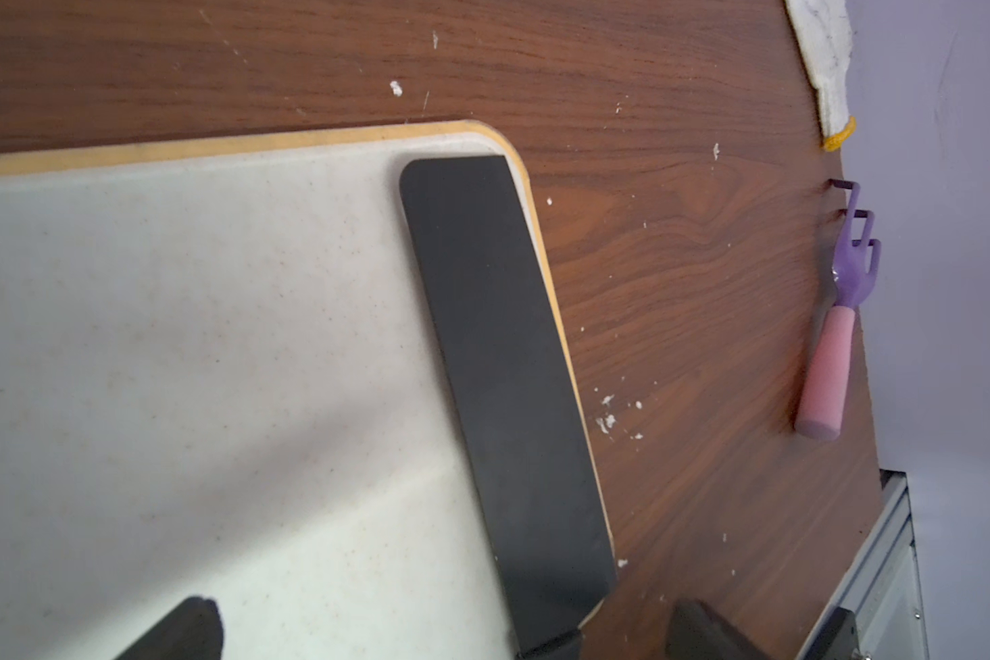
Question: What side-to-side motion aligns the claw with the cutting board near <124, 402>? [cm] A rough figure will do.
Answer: Left 8 cm

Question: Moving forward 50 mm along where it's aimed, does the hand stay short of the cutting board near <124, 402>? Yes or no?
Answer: No

